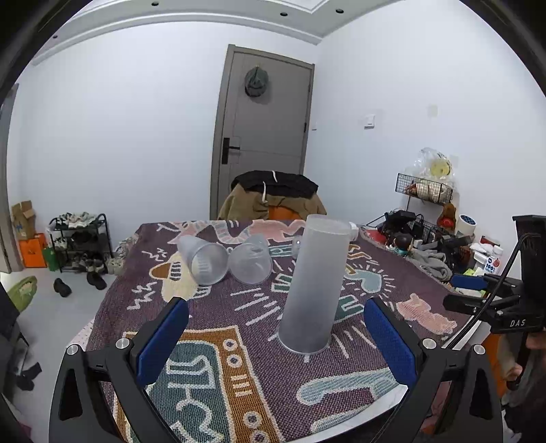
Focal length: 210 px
Compare the depth of pixel (371, 319) and pixel (135, 343). Which is farther? Tell me briefly. Pixel (371, 319) is the farther one.
Does pixel (238, 338) fall at a range of less than 10 centimeters from the camera? nope
Can you tell if pixel (246, 168) is more than 400 centimeters away from the camera? nope
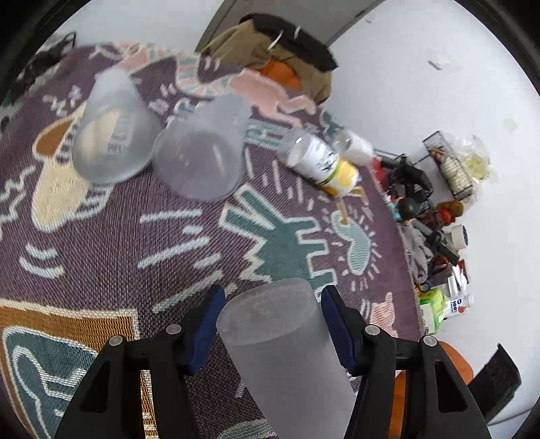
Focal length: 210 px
Compare the depth of pixel (159, 209) and pixel (315, 104). Which is farther? Tell me briefly. Pixel (315, 104) is the farther one.
Does pixel (315, 350) fall at a range of less than 19 centimeters from the camera? yep
Can you tell if pixel (297, 188) is more than 20 centimeters away from the camera? yep
